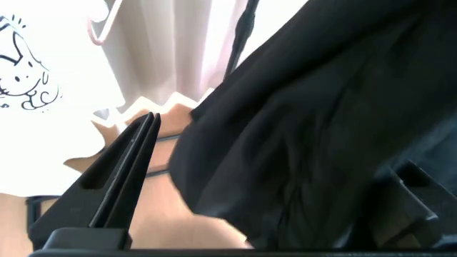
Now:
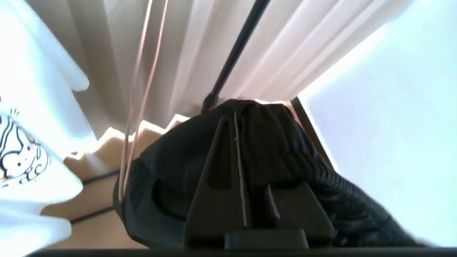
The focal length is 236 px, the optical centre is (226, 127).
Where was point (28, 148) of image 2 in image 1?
[31, 65]
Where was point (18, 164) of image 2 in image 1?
[16, 79]
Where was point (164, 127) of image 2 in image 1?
[197, 100]
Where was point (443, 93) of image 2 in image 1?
out of view
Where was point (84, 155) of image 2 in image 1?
[114, 126]
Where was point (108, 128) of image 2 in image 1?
[139, 96]
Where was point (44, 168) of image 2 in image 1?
[53, 99]
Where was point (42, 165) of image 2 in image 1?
[50, 94]
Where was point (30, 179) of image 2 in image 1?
[36, 106]
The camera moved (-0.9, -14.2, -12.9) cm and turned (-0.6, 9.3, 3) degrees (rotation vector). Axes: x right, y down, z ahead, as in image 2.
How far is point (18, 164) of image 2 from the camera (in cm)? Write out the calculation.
In image 1: (16, 79)
Lens distortion: small
Corrected for the turn = (16, 79) rotated by (0.6, -9.3, -3) degrees = (-69, 81)
Disparity in x = -69 - 18 = -87 px
Pixels from centre = -69 - 226 = -295 px
Depth = (focal length * move right - pixels from centre * move ahead) / disparity = (236 * (-0.9) - (-295) * (-12.9)) / (-87) = (-212.4 - 3805.5) / (-87) = -4017.9 / (-87) = 46.2 cm
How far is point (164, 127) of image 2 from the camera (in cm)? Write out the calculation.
In image 1: (197, 100)
Lens distortion: small
Corrected for the turn = (197, 100) rotated by (0.6, -9.3, -3) degrees = (155, 99)
Disparity in y = 99 - 127 = -28 px
Pixels from centre = 99 - 127 = -28 px
Depth = (focal length * move down - pixels from centre * move ahead) / disparity = (236 * (-14.2) - (-28) * (-12.9)) / (-28) = (-3351.2 - 361.2) / (-28) = -3712.4 / (-28) = 132.6 cm
